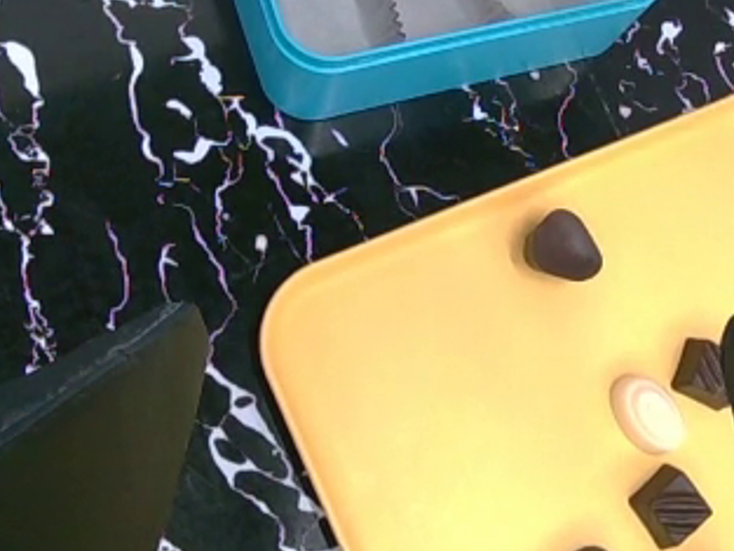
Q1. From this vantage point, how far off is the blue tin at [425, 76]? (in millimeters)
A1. About 394 mm.

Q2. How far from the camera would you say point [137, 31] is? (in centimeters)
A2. About 40.1 cm.

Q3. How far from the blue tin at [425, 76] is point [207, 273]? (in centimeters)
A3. About 12.5 cm.

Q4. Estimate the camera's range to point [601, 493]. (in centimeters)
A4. About 39.3 cm.

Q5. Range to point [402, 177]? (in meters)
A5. About 0.409 m.

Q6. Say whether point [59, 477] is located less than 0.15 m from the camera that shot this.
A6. Yes.

